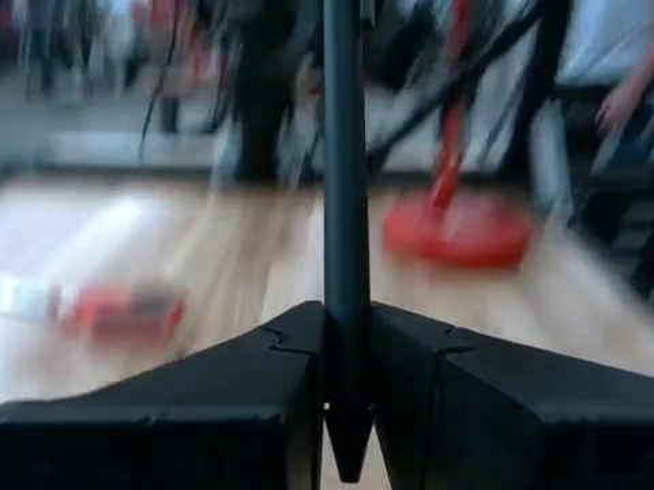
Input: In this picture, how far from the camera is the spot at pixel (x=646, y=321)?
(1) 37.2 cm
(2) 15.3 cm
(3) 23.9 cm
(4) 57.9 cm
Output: 1
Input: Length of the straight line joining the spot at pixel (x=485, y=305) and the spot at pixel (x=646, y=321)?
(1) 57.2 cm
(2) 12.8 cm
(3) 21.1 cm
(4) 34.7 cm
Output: 2
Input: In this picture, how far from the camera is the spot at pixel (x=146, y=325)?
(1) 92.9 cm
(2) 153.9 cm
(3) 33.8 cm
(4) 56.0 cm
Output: 3
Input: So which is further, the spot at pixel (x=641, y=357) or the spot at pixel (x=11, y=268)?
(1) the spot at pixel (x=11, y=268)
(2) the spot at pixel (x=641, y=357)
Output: 1
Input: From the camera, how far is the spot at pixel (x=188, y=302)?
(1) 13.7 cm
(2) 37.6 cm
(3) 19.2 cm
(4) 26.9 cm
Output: 2
